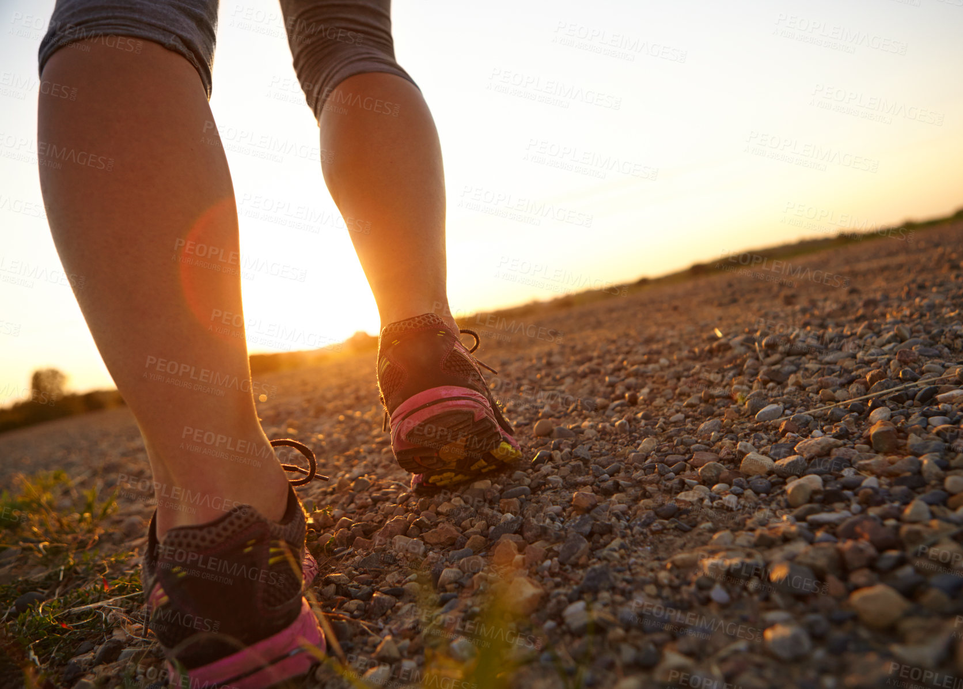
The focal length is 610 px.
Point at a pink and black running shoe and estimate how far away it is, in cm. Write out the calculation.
Pixel: (439, 404)
Edge pixels: (402, 321), (472, 477)
Size in the image = sqrt((472 - 402)^2 + (477 - 321)^2) = 171 px
Real size ≈ 12.0 cm
Distance from the camera = focal length * real size / size in the image = 610 * 12.0 / 171 = 42.8 cm
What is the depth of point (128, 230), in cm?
30.1
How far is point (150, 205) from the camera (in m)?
0.306
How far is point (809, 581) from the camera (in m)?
0.285
